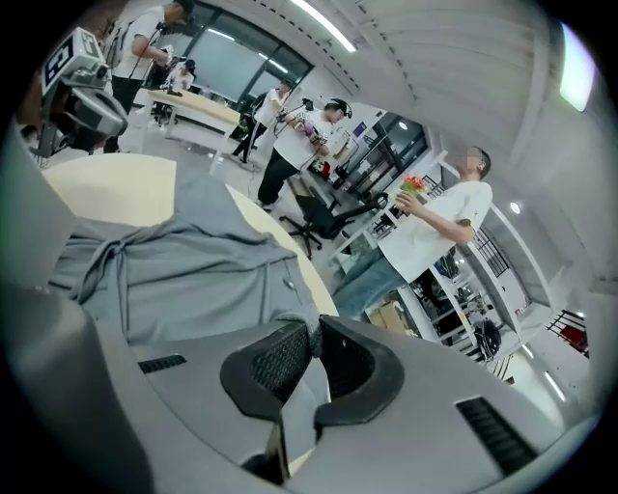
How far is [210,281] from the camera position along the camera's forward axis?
21.3 cm

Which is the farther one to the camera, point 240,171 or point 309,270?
point 240,171

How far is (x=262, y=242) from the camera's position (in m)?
0.36

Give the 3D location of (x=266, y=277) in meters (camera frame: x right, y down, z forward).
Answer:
(-0.106, 0.065, 0.305)

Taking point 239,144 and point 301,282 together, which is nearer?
point 301,282

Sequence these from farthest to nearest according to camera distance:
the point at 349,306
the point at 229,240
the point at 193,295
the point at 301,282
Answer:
the point at 349,306 > the point at 301,282 > the point at 229,240 > the point at 193,295

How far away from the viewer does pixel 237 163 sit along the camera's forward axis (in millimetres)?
2084

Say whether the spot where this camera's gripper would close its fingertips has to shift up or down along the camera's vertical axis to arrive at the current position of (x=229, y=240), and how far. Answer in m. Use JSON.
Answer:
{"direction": "up", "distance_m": 0.068}

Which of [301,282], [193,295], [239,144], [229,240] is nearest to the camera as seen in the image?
[193,295]

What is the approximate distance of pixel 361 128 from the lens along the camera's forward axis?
3.38 metres

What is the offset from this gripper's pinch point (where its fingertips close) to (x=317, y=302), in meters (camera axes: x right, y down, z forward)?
(0.010, 0.093, 0.265)

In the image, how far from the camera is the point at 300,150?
50.91 inches

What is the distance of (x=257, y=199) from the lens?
1855mm

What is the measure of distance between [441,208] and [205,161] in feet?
8.60

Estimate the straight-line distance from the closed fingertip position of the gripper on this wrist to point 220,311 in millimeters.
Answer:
175

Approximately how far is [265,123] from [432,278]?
3.91m

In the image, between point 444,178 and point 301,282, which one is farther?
point 444,178

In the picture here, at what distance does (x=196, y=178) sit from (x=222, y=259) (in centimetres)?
31.0

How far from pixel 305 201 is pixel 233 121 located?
1.15 metres

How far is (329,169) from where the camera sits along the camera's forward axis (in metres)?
3.98

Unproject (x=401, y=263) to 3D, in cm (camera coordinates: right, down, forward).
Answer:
(50.3, 9.8, 78.9)

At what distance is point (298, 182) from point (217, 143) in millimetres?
1825

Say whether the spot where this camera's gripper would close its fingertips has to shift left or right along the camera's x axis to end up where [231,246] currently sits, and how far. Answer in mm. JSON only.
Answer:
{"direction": "left", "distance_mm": 174}

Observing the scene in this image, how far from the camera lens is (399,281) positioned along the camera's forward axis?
82.6 cm

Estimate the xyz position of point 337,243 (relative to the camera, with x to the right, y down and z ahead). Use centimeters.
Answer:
(37.0, -6.5, 248.1)

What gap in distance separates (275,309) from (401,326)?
1.41 m

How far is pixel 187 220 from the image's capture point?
0.26 metres
